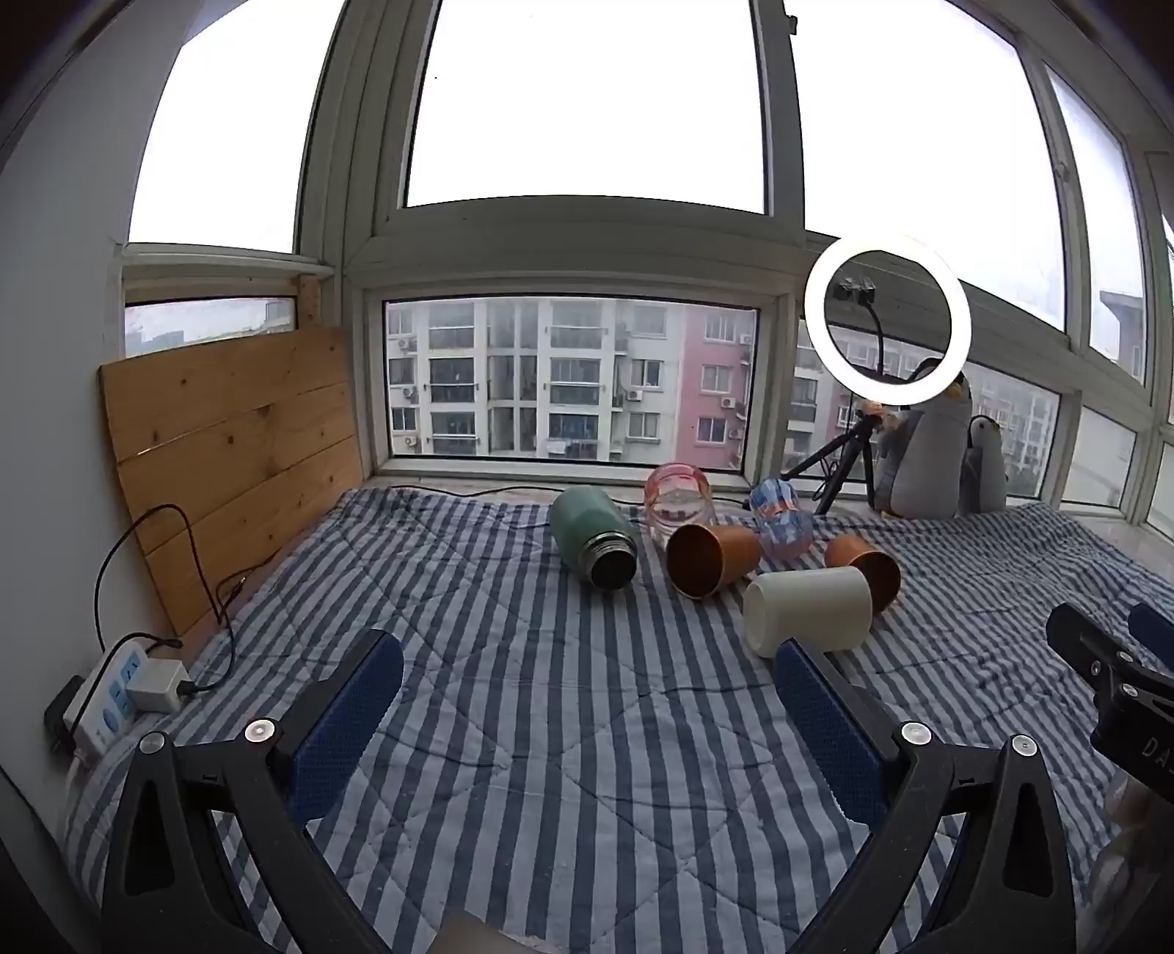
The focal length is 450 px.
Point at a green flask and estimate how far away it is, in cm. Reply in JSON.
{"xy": [593, 534], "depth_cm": 43.0}
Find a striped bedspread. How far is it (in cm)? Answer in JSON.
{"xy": [585, 770], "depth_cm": 24.5}
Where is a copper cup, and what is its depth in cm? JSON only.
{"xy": [698, 558], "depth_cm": 45.0}
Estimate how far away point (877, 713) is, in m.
0.068
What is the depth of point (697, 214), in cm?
56.7
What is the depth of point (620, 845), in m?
0.194
